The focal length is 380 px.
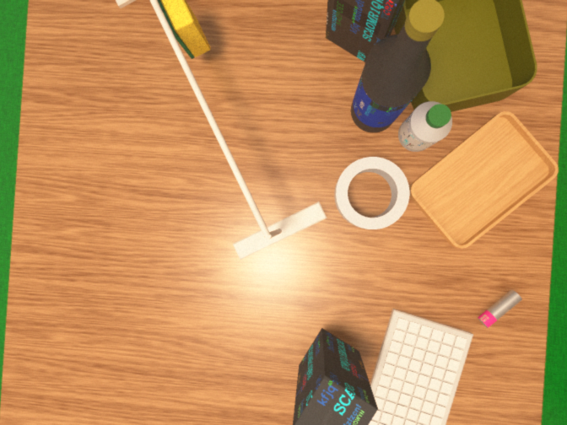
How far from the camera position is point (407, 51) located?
0.375 meters

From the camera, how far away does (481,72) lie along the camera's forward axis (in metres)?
0.617

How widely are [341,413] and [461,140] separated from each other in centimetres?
45.3

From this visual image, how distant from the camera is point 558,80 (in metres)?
0.610

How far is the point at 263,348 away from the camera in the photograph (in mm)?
645

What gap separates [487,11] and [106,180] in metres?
0.695

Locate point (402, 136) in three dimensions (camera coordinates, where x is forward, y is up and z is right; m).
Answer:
(0.601, 0.120, 0.188)

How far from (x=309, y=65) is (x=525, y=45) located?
325 millimetres

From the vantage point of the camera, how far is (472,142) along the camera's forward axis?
617 mm

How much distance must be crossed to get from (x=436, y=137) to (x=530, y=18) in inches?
11.37

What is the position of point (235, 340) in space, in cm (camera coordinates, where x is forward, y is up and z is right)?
(64.8, -21.7, -8.1)

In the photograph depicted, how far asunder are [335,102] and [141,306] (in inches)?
18.88

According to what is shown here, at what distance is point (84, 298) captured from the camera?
0.670 metres

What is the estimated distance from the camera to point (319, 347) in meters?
0.564

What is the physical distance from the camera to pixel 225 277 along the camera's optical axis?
25.62 inches

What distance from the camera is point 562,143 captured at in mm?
1217

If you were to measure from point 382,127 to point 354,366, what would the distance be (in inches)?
14.19

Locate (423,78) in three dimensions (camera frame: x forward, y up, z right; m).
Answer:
(0.431, 0.151, 0.158)
